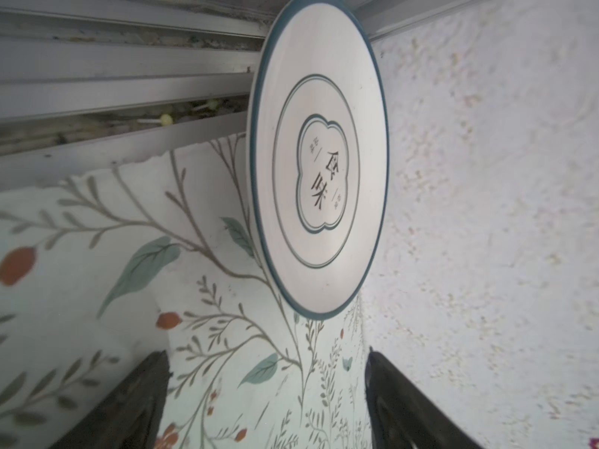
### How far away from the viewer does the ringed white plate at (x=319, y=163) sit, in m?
That's 0.175 m.

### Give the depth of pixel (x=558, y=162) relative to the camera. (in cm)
19.2 cm, roughly.

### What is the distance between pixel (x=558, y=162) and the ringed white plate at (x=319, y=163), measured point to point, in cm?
Around 15.8 cm.

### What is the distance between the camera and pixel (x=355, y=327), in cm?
About 26.1 cm.

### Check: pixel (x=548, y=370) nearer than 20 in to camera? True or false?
True.

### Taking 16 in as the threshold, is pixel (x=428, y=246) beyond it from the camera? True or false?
False.

